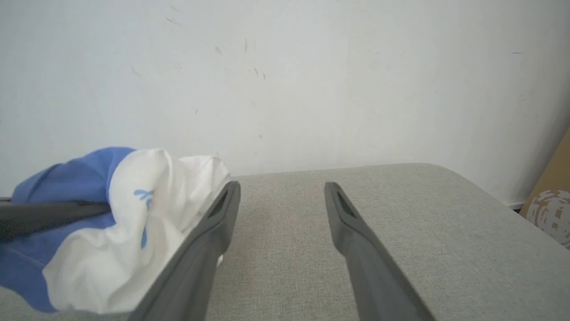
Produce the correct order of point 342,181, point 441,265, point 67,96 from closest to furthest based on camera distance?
point 441,265
point 342,181
point 67,96

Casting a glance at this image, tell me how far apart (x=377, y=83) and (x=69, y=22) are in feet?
2.344

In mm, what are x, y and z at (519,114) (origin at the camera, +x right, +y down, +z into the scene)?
(700, -136, 619)

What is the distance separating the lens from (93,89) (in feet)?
1.679

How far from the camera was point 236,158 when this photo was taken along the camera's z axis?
0.620 meters

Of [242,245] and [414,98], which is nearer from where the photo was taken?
[242,245]

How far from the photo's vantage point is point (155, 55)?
488mm

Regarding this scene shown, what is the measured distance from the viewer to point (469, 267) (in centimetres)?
25.1

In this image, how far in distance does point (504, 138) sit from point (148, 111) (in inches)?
40.55

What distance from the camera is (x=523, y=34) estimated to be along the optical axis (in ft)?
1.683

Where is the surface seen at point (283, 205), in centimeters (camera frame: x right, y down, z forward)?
(0.0, 7.7, 37.3)

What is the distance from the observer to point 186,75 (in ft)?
1.677

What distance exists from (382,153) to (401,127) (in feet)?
0.289

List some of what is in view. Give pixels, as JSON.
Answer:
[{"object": "garment", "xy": [147, 210]}]

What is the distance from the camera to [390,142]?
0.629 meters

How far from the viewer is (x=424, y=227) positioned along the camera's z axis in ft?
1.029

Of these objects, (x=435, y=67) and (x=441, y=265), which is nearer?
(x=441, y=265)

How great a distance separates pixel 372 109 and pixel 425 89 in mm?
143
